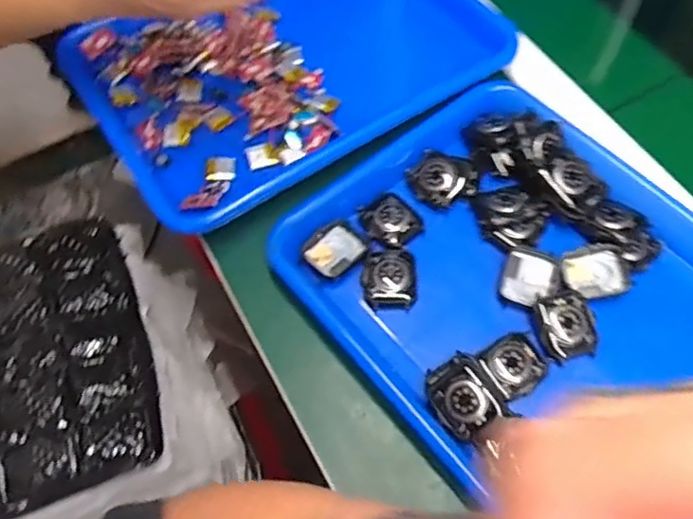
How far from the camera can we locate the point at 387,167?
451mm

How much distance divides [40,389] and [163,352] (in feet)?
0.329

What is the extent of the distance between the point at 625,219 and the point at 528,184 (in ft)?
0.238

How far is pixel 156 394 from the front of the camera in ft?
1.624

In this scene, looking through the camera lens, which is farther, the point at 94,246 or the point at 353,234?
the point at 94,246

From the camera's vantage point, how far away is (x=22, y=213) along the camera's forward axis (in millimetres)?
1360

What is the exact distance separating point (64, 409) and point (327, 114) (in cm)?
31.6

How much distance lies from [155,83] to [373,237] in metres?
0.232

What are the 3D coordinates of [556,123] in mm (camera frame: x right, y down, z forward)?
(161, -104, 437)

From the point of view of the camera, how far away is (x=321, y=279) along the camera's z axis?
0.418 metres

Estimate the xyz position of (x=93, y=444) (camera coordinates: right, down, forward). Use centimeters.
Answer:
(-19.5, 14.4, 47.0)

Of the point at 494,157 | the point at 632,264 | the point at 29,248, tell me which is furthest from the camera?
the point at 29,248

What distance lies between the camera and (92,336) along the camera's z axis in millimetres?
520

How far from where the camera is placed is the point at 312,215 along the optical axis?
1.417 feet

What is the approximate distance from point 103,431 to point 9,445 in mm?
67

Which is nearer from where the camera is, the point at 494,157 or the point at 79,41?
the point at 494,157

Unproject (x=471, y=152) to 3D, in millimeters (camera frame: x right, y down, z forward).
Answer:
(102, -87, 465)

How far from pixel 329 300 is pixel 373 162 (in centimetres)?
11.5

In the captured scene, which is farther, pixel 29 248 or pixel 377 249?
pixel 29 248

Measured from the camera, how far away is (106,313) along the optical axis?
54.2cm

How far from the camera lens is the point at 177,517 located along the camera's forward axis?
30.6 centimetres

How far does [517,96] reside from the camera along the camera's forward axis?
0.456 metres

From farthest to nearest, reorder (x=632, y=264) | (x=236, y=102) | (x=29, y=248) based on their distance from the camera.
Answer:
(x=29, y=248)
(x=236, y=102)
(x=632, y=264)
